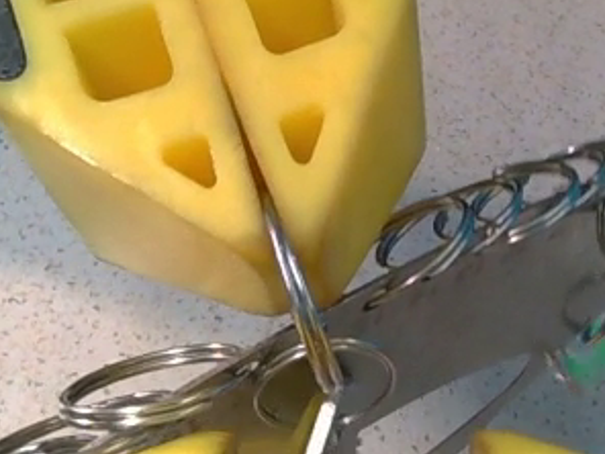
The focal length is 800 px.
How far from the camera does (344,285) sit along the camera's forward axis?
0.306 ft

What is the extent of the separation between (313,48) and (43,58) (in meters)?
0.029

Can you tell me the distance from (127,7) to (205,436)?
0.048 metres

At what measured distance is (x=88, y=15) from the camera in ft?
0.289

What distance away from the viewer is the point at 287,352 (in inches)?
4.41

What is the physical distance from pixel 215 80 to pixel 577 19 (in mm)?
551

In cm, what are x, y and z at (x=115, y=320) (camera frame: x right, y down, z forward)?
(-8.6, 4.2, 37.8)

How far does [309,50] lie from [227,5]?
11 mm

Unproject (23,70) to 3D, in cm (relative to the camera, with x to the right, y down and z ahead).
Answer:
(-3.0, -1.7, 8.7)

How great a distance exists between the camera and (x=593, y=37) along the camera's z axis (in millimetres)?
562

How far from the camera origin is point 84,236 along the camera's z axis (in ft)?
0.333

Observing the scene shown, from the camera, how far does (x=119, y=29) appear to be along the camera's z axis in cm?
9.0

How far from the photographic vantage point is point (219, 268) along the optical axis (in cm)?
8.9

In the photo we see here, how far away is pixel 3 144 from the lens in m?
0.442

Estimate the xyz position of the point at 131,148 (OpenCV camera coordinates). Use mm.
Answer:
(-18, -8, 85)

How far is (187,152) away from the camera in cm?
8.6
